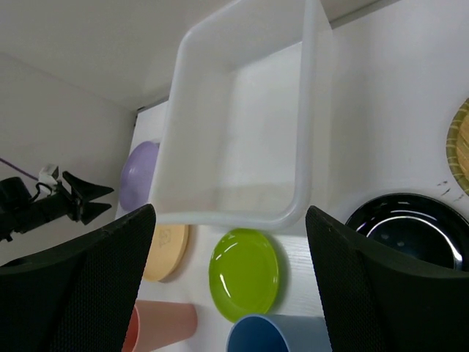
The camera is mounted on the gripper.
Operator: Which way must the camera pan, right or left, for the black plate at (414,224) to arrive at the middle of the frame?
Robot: right
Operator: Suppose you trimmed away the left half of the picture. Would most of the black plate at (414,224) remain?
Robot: yes
